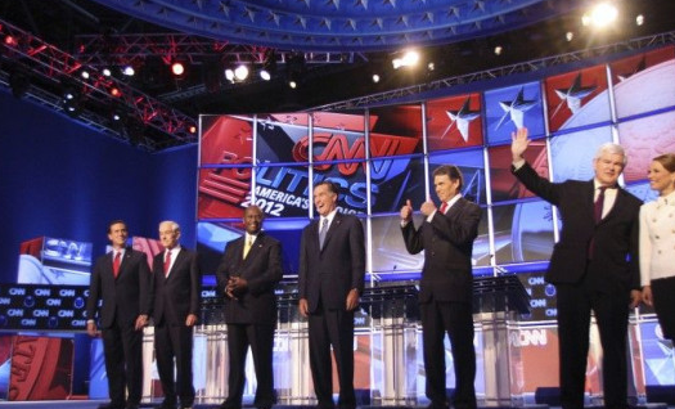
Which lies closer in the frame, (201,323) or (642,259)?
(642,259)

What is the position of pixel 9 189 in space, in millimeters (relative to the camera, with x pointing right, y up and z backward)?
(-6534, 290, -12920)

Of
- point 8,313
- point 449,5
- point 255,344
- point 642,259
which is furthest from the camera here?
point 8,313

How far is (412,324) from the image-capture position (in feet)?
16.7

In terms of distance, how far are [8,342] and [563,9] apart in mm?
10861

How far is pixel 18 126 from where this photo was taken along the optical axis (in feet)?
43.5

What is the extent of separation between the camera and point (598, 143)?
10215 mm

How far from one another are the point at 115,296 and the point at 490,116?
25.5ft

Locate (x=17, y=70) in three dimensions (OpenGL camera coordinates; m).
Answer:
(-5.80, 2.44, -11.79)

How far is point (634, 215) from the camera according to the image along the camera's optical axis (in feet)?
11.1

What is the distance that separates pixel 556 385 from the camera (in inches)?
367

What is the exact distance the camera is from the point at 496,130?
36.4ft

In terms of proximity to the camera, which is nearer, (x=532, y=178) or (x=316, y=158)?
(x=532, y=178)

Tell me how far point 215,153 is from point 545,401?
8352 mm

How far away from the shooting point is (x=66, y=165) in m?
14.1

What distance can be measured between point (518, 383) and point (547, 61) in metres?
8.24

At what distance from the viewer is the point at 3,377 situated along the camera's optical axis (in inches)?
446

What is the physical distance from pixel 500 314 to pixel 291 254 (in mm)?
7396

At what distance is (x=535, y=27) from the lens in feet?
35.4

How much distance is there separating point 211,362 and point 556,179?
22.5 feet

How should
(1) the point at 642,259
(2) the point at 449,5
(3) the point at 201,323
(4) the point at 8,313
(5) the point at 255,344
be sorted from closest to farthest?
1. (1) the point at 642,259
2. (5) the point at 255,344
3. (3) the point at 201,323
4. (2) the point at 449,5
5. (4) the point at 8,313

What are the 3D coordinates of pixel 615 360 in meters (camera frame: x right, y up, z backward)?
(1.47, -0.82, -3.27)
